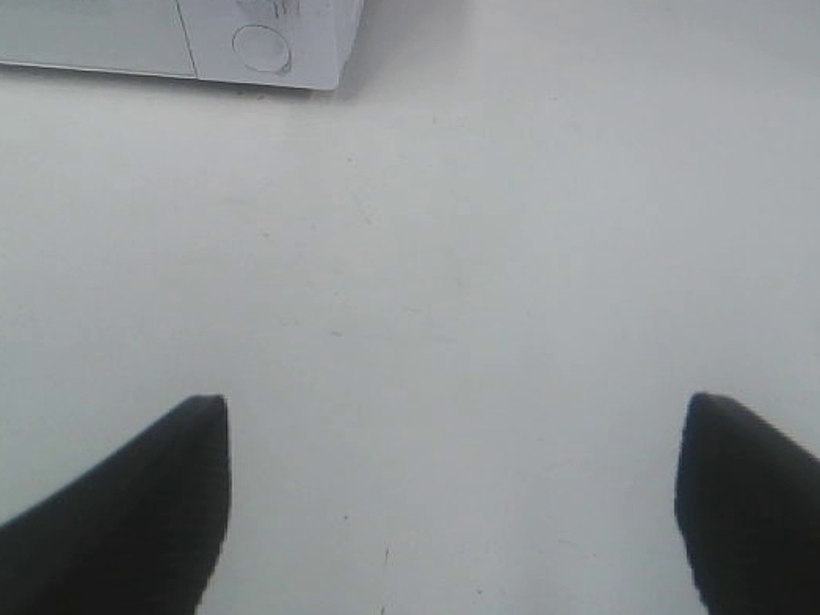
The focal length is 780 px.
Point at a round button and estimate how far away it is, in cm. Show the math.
Location: (261, 46)
Endpoints: (232, 41), (290, 56)
Apparent size = sqrt((290 - 232)**2 + (56 - 41)**2) = 60 px
Physical size ~ 3.6 cm
Distance from the camera = focal length * physical size / apparent size = 780 * 3.6 / 60 = 46.8 cm
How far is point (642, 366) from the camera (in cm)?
41.2
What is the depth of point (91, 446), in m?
0.370
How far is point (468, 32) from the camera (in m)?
0.591
